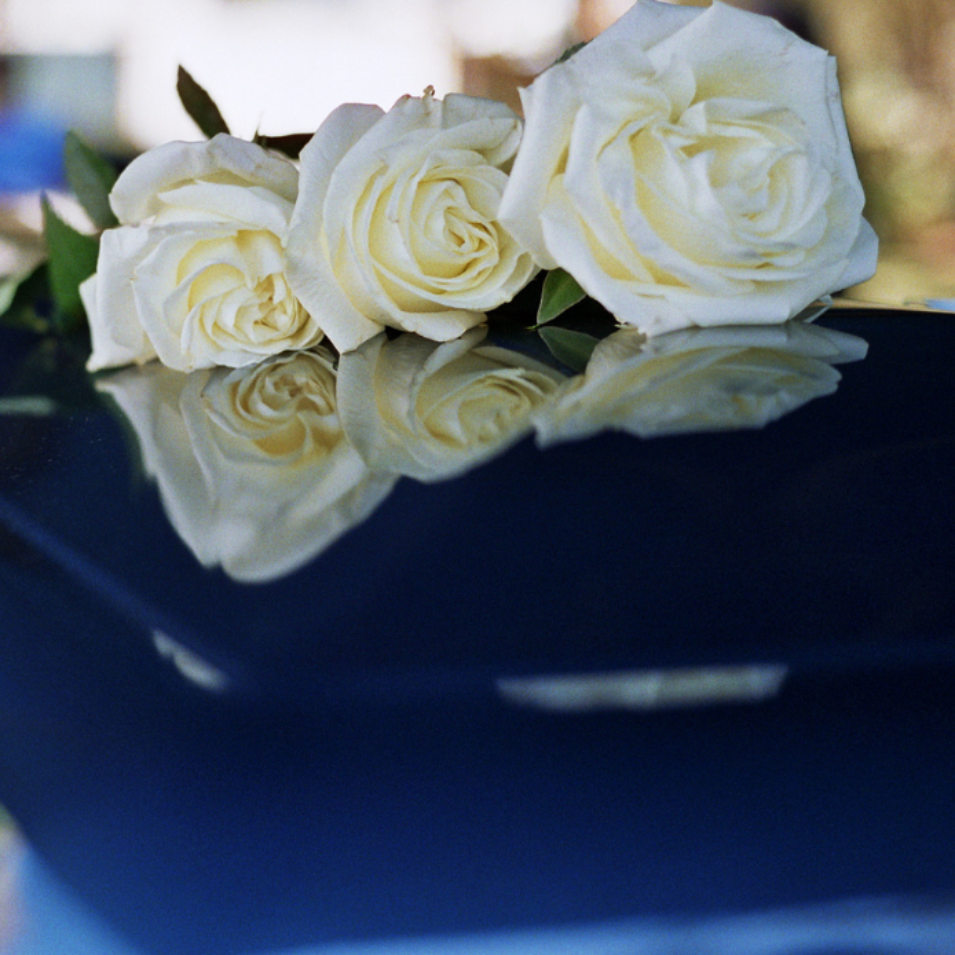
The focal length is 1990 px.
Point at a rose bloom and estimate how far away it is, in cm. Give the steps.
Location: (691, 172)
Endpoints: (526, 125), (870, 227)
Apparent span = sqrt((870 - 526)**2 + (227 - 125)**2) = 359 px
Actual span ~ 9.8 cm
Depth = focal length * actual span / apparent span = 1990 * 9.8 / 359 = 54.3 cm
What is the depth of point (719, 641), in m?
0.385
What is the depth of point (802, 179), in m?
0.543
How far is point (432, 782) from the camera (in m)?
0.373
